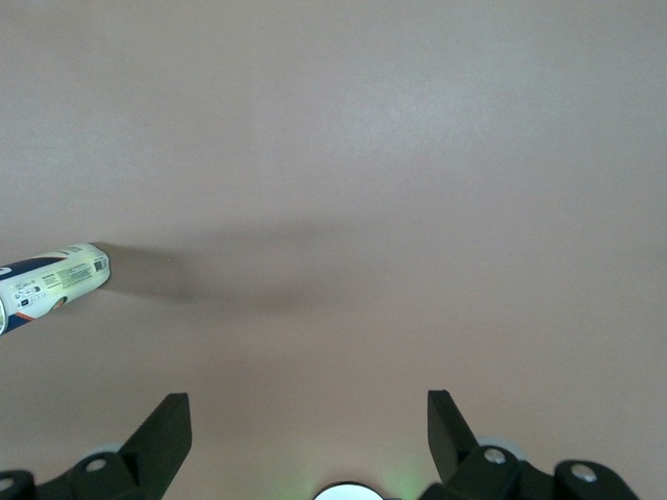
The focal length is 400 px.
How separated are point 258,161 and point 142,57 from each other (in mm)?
215

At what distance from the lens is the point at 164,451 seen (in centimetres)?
12.6

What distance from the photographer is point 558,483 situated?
0.317 ft

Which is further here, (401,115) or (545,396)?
(545,396)

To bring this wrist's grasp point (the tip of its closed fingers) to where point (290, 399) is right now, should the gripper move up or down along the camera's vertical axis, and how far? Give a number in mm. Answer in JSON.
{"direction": "down", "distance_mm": 185}

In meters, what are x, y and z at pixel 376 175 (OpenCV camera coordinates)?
(0.059, -0.110, 0.586)

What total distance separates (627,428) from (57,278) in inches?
34.93

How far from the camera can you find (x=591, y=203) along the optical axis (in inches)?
22.99

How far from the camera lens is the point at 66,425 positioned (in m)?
0.689

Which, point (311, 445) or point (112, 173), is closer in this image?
point (112, 173)

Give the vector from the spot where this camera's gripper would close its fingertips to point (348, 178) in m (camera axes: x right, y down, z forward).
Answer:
(0.029, -0.166, 0.424)

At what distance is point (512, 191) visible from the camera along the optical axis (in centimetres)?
58.4

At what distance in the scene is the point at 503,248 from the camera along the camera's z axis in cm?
60.3

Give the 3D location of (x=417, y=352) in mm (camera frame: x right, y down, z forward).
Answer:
(130, 161, 642)

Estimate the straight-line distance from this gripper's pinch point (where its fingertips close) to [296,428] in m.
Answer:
0.570

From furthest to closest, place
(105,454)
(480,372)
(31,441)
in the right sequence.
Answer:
1. (31,441)
2. (480,372)
3. (105,454)

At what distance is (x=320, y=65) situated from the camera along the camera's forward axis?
55.6 cm

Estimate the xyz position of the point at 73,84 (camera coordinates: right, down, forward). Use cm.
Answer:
(-37.4, -23.8, 56.9)

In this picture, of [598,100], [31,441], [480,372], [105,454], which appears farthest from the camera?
[31,441]

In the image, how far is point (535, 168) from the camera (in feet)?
1.889

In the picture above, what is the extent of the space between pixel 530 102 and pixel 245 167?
1.356 feet

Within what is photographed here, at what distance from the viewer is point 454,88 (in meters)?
0.556

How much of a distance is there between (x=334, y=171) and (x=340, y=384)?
13.47 inches

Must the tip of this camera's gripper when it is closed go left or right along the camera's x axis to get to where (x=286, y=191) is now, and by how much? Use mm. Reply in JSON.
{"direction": "left", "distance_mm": 63}

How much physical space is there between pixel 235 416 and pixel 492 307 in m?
0.457

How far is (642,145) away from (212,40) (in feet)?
2.036

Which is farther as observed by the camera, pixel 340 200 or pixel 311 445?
pixel 311 445
